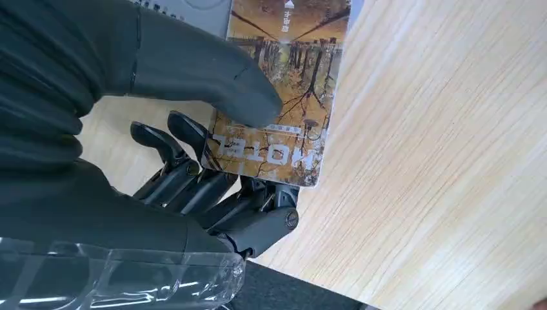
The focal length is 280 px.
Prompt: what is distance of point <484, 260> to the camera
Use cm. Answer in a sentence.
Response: Along the camera's viewing axis, point <484, 260> is 23.7 cm out.

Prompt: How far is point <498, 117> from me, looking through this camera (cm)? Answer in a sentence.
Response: The estimated depth of point <498, 117> from the camera is 19.1 cm.

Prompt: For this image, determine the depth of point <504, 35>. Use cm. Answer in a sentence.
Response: Measured from the camera, point <504, 35> is 17.2 cm away.

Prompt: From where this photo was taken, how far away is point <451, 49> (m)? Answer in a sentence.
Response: Seen from the camera, point <451, 49> lies at a depth of 0.171 m.

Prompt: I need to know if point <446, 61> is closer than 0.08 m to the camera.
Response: no

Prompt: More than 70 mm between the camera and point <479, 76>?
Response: yes

